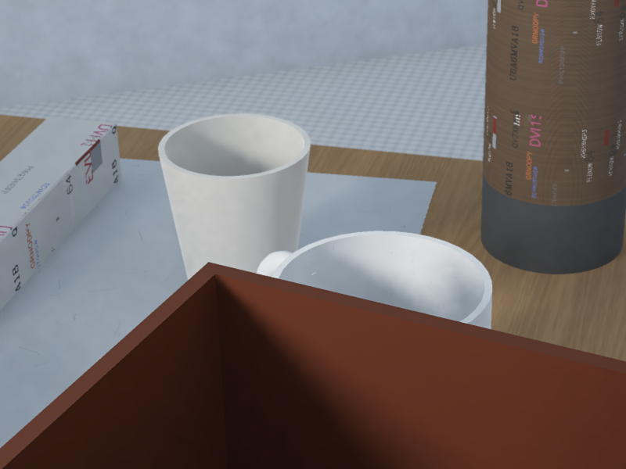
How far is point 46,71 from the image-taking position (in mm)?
3200

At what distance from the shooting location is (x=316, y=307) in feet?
1.802

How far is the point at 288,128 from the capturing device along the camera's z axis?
2.516ft

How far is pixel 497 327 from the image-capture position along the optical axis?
2.468 feet

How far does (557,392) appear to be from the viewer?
517 millimetres

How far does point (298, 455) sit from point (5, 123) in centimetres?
46.4

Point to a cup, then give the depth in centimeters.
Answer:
(235, 203), 72.3 centimeters

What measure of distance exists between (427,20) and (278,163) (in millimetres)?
2657

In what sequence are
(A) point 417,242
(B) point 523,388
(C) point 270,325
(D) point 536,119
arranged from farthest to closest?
(D) point 536,119 > (A) point 417,242 > (C) point 270,325 > (B) point 523,388

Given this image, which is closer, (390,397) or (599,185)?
(390,397)

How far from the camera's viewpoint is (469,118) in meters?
3.104

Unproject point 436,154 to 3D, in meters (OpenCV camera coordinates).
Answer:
(0.237, -0.154, 2.962)

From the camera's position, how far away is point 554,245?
0.788 meters

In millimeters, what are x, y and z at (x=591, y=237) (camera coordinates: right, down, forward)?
(143, 1, 789)

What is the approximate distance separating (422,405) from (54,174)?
0.347 meters

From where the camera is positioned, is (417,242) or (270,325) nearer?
(270,325)

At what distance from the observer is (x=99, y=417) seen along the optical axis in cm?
51.1
